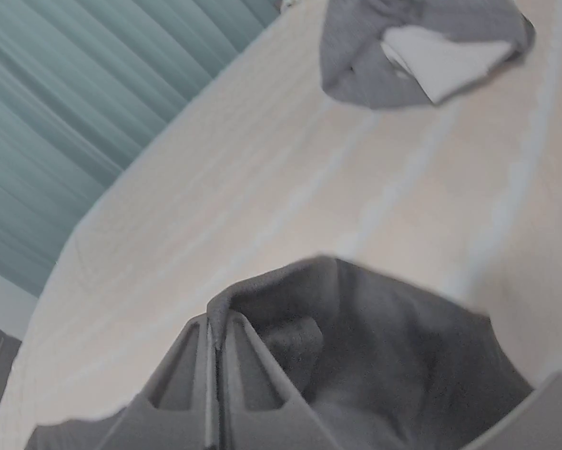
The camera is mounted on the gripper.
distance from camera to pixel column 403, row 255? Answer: It's about 16.5 centimetres away.
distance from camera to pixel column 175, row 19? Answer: It's about 90.2 centimetres away.
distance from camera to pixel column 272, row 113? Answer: It's about 38.1 centimetres away.
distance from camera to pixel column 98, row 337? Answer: It's about 30.5 centimetres away.
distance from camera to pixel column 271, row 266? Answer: It's about 22.2 centimetres away.
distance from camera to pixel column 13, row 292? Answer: It's about 133.4 centimetres away.
